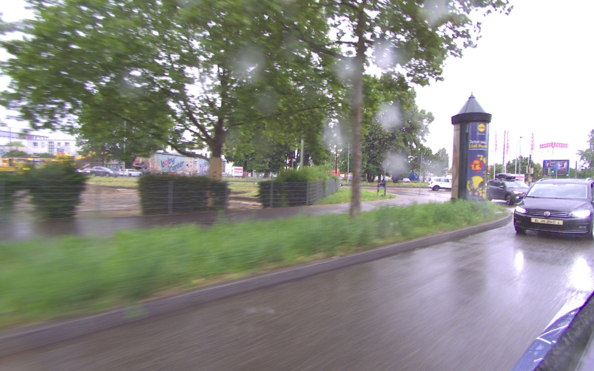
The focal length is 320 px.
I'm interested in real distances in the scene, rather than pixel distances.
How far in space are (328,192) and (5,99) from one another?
63.3ft

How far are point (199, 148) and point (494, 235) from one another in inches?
552

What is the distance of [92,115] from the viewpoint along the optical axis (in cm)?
1066

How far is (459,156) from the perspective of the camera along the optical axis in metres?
15.1

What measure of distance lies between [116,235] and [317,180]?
1406cm

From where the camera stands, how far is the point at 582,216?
8.58 meters

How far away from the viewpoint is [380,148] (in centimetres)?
6527

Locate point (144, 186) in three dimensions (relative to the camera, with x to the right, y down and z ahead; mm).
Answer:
(-5901, 26, 12256)

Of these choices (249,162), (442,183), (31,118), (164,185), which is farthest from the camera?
(249,162)

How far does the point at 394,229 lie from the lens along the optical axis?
8305 millimetres

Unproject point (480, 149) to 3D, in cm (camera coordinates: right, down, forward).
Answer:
(829, -155, 1464)

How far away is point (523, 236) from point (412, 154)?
67.6 meters

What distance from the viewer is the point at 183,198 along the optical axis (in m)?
13.2

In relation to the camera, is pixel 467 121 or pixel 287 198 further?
pixel 287 198

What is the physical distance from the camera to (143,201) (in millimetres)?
12567

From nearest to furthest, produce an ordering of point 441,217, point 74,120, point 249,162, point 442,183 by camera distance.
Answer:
point 441,217 → point 74,120 → point 442,183 → point 249,162

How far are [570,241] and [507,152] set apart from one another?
5884 cm

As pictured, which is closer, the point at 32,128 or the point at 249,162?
the point at 32,128

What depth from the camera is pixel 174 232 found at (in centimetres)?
786

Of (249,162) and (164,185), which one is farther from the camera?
(249,162)

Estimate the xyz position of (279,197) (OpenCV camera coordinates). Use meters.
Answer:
(-0.92, 0.61, 16.43)

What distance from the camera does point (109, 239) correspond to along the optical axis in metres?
7.12

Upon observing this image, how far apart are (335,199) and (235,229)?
1213 centimetres
